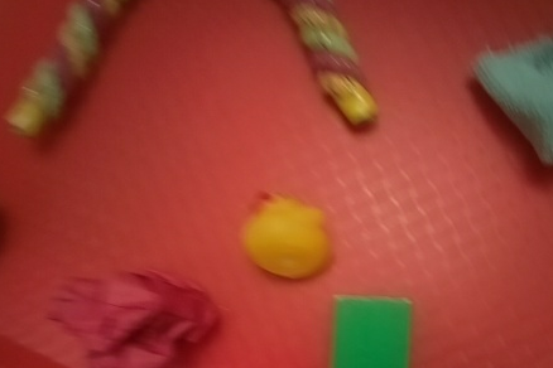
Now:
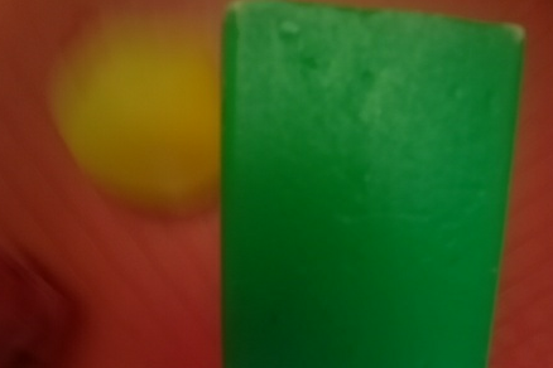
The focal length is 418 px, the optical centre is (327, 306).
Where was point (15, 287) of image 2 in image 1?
[194, 309]
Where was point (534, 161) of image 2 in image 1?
[522, 288]
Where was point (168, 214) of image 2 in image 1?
[284, 284]
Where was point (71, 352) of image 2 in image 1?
[207, 354]
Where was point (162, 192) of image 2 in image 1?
[284, 272]
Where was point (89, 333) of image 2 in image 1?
[220, 345]
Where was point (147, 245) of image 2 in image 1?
[267, 299]
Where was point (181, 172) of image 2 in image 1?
[297, 264]
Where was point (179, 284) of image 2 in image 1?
[281, 326]
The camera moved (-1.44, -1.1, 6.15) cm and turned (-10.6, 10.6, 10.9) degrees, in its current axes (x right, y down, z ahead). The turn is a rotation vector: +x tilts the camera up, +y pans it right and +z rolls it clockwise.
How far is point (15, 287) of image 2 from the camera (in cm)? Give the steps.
Match in image 1: (194, 309)
Lens distortion: too large to triangulate
Estimated depth ≈ 8.7 cm
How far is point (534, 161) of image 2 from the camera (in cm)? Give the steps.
Match in image 1: (522, 288)
Lens distortion: too large to triangulate
Estimated depth ≈ 11.0 cm
